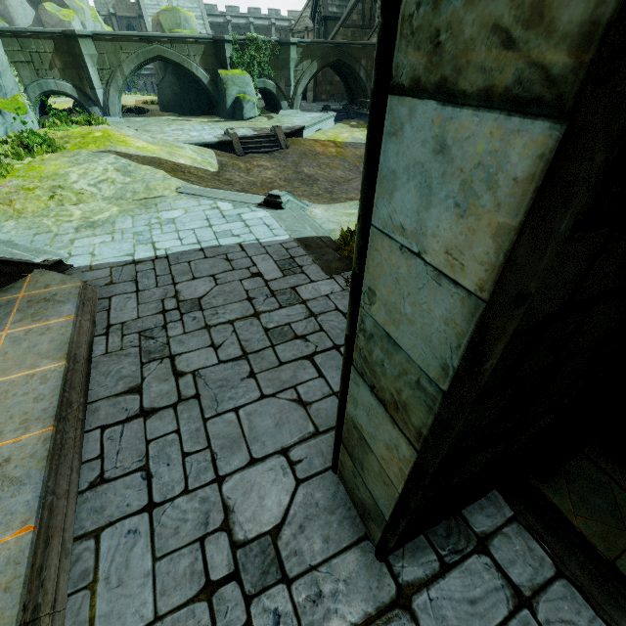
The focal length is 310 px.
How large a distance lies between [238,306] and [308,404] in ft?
8.47

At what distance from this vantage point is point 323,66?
2678 centimetres

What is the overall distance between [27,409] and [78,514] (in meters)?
1.54

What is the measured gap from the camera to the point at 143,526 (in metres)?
3.17

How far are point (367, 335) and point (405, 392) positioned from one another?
1.45ft

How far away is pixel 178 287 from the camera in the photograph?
6504 millimetres

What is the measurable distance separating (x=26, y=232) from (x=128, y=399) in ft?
24.1

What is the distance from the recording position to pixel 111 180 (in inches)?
428

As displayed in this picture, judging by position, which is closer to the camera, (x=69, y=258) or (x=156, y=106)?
(x=69, y=258)

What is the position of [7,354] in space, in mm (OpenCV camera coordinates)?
(-4463, 607, 4570)

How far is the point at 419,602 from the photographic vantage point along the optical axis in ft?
9.04

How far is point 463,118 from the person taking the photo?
106cm

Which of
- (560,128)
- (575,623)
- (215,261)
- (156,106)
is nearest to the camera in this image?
(560,128)

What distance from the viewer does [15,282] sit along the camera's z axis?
19.8 ft

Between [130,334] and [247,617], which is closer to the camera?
[247,617]

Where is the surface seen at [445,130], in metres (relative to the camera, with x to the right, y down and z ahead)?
(0.48, -0.66, 1.14)

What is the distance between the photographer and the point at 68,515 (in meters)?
3.21

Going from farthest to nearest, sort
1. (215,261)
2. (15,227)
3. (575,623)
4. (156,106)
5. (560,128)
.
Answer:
(156,106) > (15,227) > (215,261) > (575,623) > (560,128)

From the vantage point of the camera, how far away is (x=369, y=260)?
71.8 inches

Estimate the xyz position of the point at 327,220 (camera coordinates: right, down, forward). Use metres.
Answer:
(0.50, -3.24, 10.96)

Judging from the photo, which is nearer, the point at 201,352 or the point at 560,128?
the point at 560,128

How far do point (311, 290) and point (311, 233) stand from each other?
8.98 feet

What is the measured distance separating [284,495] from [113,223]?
8907 millimetres
